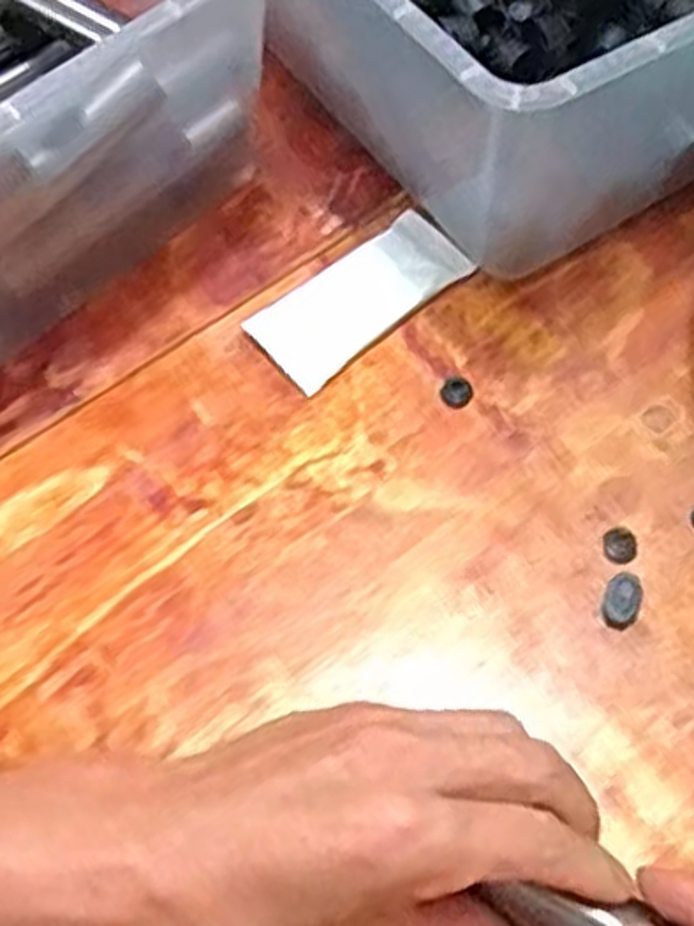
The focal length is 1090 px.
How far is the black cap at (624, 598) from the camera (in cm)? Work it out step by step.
Edges: (621, 572), (621, 631)
Actual size ≈ 2.4 cm
Size in pixels = 631 − 572 = 59 px
Distance from the camera = focal length × actual size ÷ size in pixels = 1090 × 2.4 ÷ 59 = 44.3 cm
